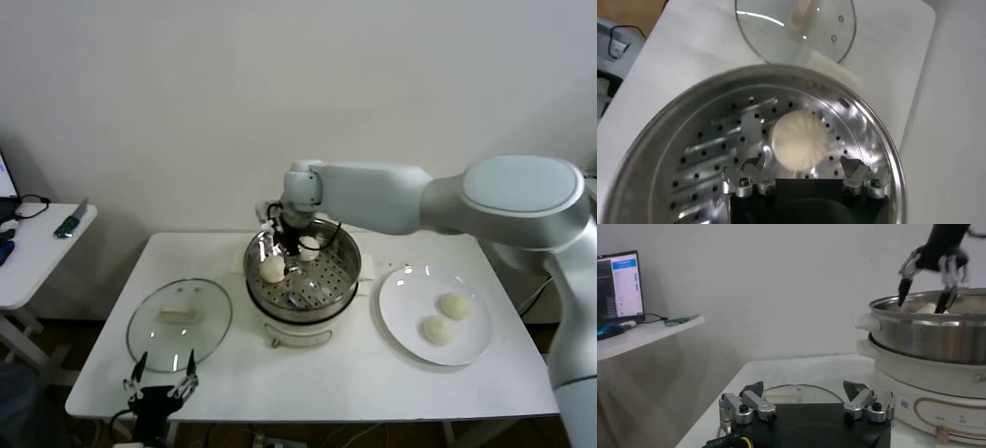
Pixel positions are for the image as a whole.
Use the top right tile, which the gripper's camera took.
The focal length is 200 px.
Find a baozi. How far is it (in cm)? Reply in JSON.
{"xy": [799, 141], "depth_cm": 23.5}
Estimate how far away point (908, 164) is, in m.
0.461
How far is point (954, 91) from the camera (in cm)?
42.7
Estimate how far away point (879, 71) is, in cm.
49.1
